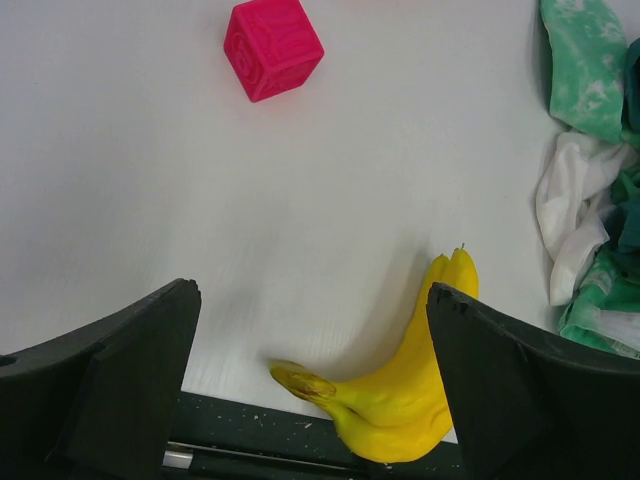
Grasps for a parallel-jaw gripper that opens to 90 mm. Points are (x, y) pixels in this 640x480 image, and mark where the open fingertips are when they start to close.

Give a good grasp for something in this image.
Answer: [[369, 360], [403, 466]]

